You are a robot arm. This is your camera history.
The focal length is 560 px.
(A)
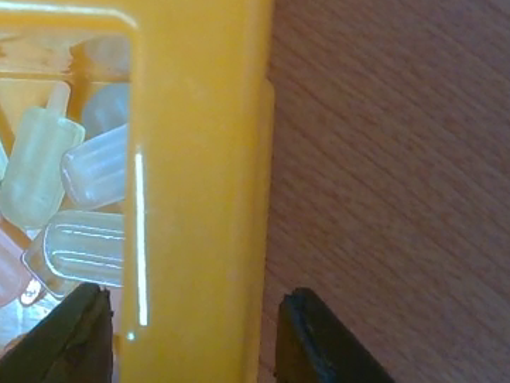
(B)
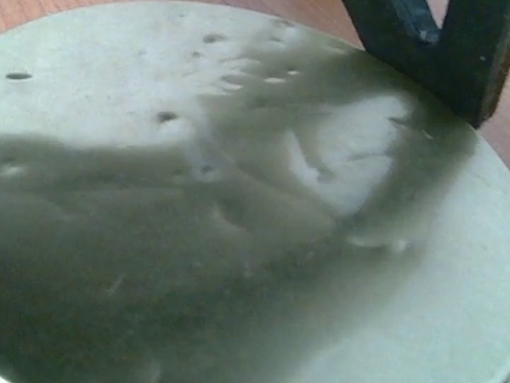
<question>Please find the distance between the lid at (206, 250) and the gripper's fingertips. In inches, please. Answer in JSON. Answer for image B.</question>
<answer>{"answer_in": 1.6}</answer>
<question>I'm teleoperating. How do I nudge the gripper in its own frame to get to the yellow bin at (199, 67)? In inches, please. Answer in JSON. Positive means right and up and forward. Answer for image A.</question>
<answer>{"right_in": 0.0, "up_in": 2.2, "forward_in": -1.1}</answer>
